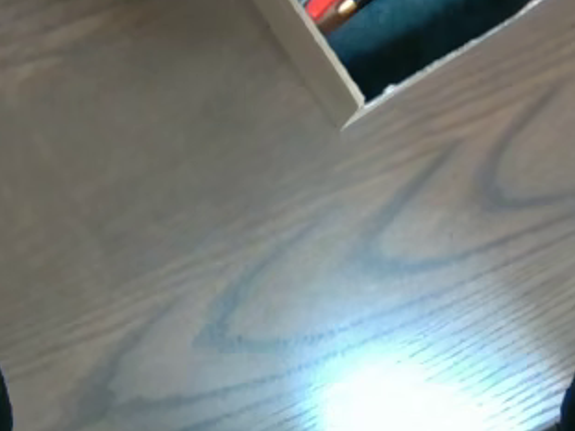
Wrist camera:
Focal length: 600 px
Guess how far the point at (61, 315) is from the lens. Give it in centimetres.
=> 40.5cm.
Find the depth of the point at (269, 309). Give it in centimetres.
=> 40.9cm.
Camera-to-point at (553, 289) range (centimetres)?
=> 41.4cm.
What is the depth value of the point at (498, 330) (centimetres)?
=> 41.3cm.
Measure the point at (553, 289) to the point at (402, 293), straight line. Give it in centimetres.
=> 10.4cm.
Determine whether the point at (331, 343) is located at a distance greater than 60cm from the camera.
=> No.
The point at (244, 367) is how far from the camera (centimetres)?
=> 40.9cm.
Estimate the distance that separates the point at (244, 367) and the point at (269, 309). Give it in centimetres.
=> 4.1cm.
